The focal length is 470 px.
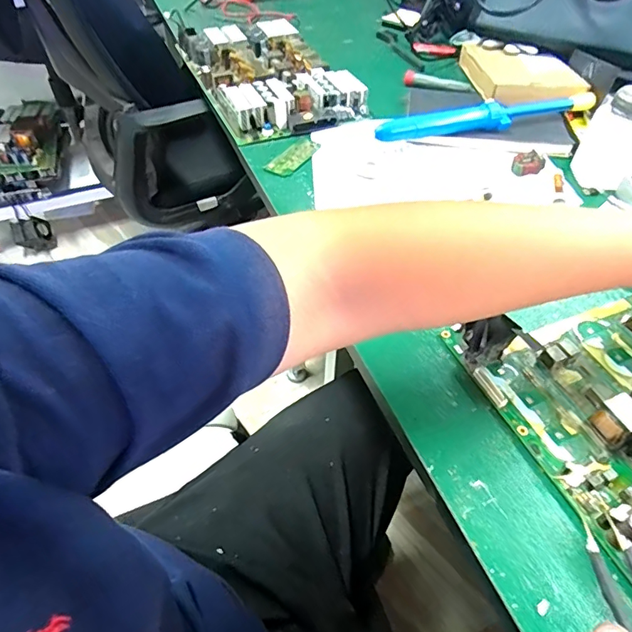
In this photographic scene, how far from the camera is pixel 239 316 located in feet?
0.668

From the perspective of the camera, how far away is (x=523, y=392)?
14.00 inches

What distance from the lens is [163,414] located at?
20.8 cm

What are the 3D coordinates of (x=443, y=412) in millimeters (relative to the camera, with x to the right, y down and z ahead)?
(95, 72, 348)

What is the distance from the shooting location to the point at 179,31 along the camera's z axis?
80.6cm

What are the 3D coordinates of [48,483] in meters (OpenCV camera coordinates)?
(-0.105, 0.066, 0.183)

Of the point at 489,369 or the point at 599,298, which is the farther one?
the point at 599,298

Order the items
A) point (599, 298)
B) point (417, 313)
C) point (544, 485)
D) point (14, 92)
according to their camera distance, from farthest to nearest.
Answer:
point (14, 92) → point (599, 298) → point (544, 485) → point (417, 313)

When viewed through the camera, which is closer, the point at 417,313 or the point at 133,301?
the point at 133,301

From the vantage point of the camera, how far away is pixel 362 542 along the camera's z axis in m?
0.528

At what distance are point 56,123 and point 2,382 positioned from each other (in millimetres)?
1818

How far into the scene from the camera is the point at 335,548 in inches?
19.41

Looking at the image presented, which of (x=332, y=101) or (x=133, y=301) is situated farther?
(x=332, y=101)

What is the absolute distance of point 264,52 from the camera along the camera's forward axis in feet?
2.454

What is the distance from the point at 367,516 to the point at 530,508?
0.277 m

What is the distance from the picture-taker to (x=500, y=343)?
361 millimetres

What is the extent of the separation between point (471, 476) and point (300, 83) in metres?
0.589

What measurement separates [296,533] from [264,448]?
0.100 m

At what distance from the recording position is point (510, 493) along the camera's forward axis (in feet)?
1.006

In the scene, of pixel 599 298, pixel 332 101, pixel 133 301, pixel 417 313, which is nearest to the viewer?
pixel 133 301

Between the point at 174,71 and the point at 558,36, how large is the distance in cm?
105.6

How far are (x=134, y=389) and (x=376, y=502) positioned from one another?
44.1cm

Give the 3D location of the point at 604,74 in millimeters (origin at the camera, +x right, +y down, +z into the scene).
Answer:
(394, -330, 638)
